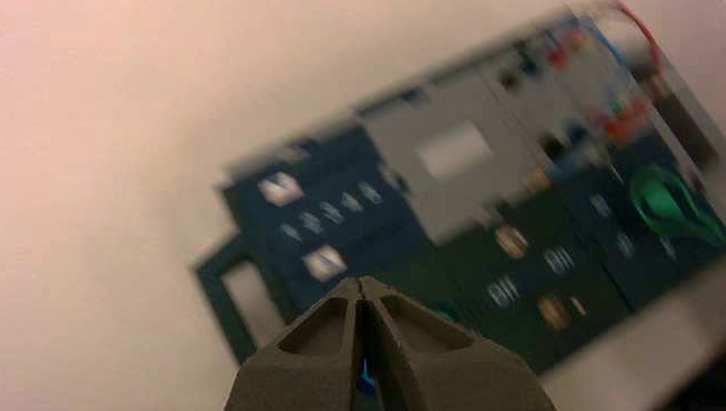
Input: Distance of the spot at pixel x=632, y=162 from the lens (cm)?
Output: 36.6
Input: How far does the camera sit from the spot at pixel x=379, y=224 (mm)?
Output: 324
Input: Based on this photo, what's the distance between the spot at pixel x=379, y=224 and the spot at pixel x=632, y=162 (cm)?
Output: 19.4
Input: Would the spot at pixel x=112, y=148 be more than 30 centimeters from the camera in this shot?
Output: Yes.
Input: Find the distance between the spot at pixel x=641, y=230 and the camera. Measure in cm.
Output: 34.2
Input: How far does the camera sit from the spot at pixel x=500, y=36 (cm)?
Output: 47.7
